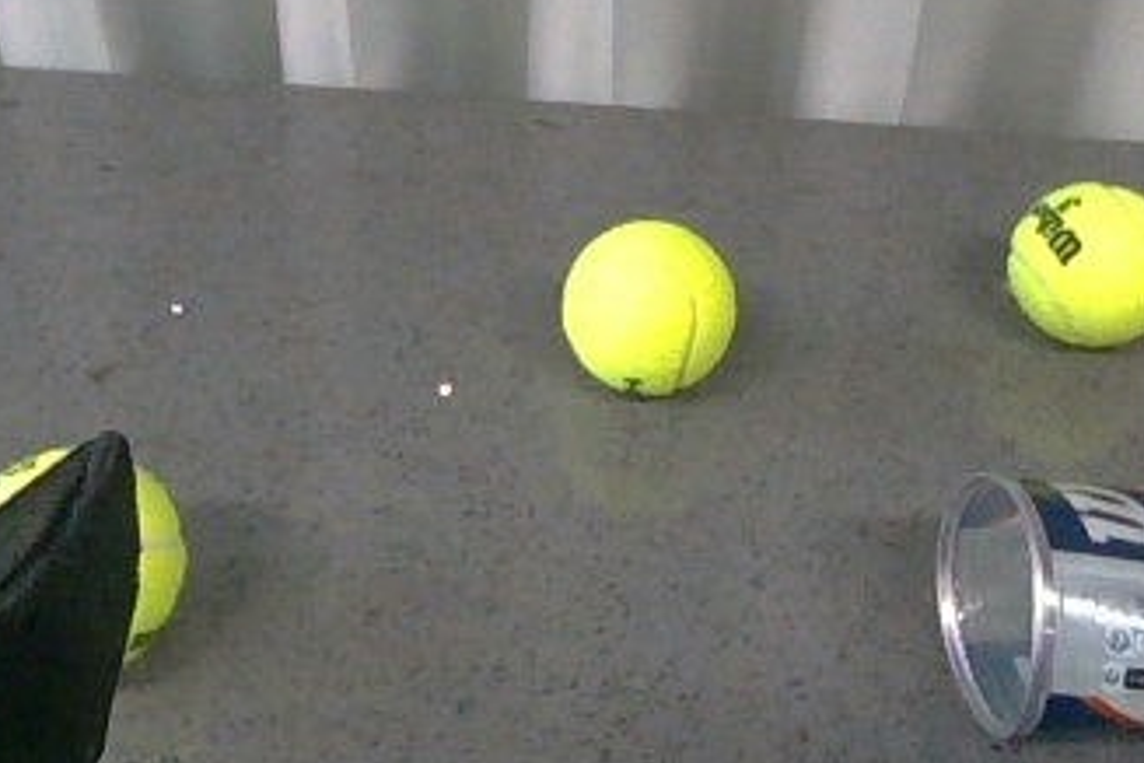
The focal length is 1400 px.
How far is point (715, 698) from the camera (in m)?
0.432
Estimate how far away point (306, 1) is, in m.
0.747
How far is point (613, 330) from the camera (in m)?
0.528
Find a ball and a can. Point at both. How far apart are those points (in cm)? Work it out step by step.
Ball: at (652, 285), depth ≈ 52.5 cm
Can: at (1096, 603), depth ≈ 39.0 cm
Offset across the image ≈ 14.3 cm
Depth offset = 52.5 - 39.0 = 13.5 cm
Distance = √(offset across the image² + depth offset²) = √(14.3² + 13.5²) = 19.7 cm
